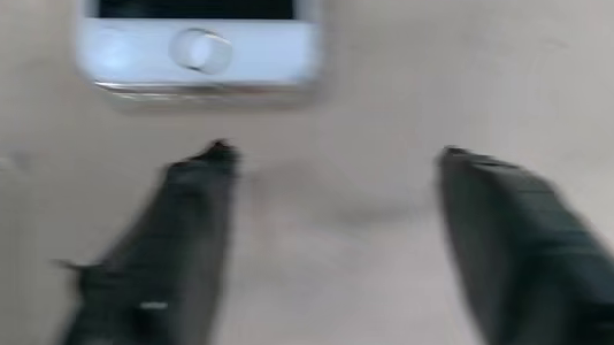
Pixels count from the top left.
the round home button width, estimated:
1 cm.
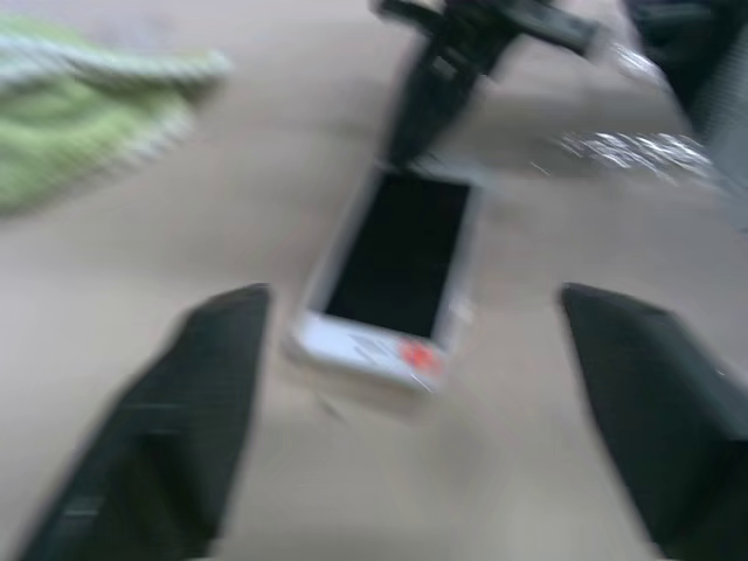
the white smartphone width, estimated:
6 cm.
